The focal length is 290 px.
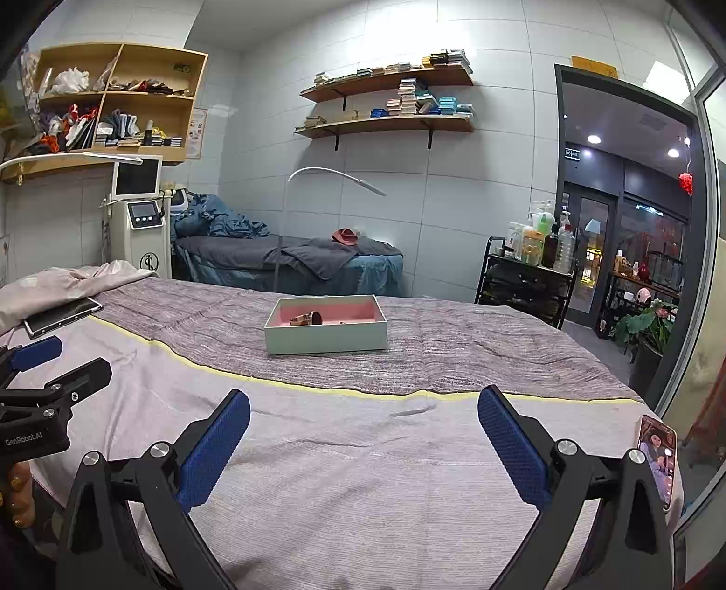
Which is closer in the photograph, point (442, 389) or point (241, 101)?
point (442, 389)

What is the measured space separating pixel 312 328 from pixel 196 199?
6.724ft

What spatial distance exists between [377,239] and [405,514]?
1.67 metres

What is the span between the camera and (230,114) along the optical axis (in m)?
2.43

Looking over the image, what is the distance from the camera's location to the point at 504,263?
0.93m

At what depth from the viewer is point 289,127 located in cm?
199.7

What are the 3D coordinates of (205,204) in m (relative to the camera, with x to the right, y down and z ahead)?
(-1.168, -0.685, 1.830)

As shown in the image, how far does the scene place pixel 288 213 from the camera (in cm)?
214.0

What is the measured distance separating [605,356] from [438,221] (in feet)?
9.22

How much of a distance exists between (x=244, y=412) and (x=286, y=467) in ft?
0.52

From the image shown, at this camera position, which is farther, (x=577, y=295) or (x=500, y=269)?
(x=577, y=295)

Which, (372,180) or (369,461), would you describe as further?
(372,180)

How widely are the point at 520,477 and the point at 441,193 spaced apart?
159.8 centimetres

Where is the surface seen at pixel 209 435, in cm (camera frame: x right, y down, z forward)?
(-4.9, 4.4, 7.3)

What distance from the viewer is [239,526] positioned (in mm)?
149

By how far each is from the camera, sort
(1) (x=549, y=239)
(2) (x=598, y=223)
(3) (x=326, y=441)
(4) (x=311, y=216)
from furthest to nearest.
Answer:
(2) (x=598, y=223)
(4) (x=311, y=216)
(1) (x=549, y=239)
(3) (x=326, y=441)

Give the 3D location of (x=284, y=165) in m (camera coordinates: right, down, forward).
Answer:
(-0.632, -1.051, 2.095)

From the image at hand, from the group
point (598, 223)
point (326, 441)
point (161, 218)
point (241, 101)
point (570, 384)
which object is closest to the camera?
point (326, 441)

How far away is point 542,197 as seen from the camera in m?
1.18

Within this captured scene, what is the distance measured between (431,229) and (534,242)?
0.74m

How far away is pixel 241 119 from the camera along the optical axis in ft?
7.66

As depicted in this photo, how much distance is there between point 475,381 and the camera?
1.158 feet

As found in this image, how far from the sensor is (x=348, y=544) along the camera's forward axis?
146 millimetres
